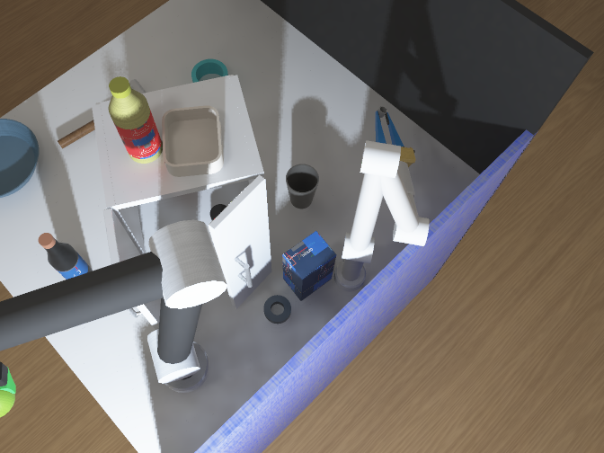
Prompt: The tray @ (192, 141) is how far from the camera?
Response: I'd say 3 ft.

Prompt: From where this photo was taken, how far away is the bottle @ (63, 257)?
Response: It's 4 ft away.

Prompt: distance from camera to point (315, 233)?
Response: Maybe 4 ft.

